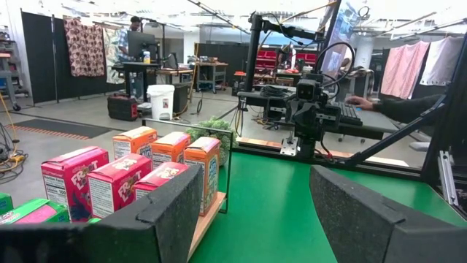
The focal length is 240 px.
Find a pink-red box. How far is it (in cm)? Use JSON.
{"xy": [169, 169], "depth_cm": 30.3}
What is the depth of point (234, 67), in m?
5.96
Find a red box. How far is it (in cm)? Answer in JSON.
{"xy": [112, 179], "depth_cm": 28.3}
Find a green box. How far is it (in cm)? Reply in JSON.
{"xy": [39, 211], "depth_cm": 22.1}
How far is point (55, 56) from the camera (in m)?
4.51
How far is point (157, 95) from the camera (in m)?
3.95
